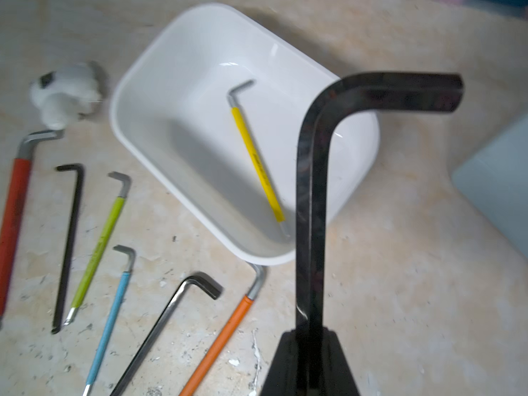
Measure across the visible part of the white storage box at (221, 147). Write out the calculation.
Real size ≈ 16.3 cm
Edge pixels: (183, 205), (290, 44)
Apparent size = √((290 − 183)² + (205 − 44)²) = 193 px
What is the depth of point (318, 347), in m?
0.084
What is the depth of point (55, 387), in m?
0.258
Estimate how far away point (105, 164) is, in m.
0.302
